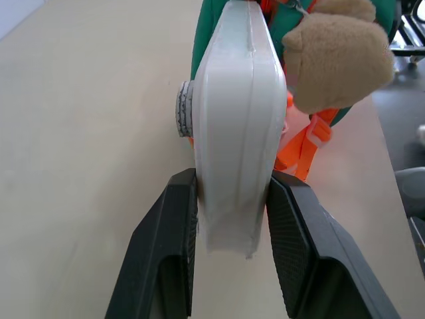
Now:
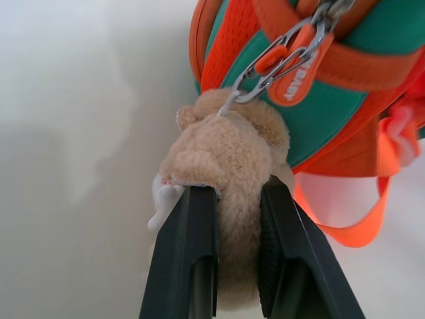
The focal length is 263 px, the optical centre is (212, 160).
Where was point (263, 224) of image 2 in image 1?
on the gripper
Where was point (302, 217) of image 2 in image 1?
on the gripper
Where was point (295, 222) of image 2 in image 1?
on the gripper
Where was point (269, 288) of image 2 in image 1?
on the gripper
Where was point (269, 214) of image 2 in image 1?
on the gripper
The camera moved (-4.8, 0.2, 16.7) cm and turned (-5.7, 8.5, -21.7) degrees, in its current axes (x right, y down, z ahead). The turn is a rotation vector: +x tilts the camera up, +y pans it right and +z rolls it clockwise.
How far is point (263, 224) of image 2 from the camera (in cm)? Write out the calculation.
Match in image 1: it moves with the camera, so can't triangulate
Depth by eye ≈ 7.0 cm
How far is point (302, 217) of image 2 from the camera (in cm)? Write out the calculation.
Match in image 1: it moves with the camera, so can't triangulate
Depth by eye ≈ 6.7 cm
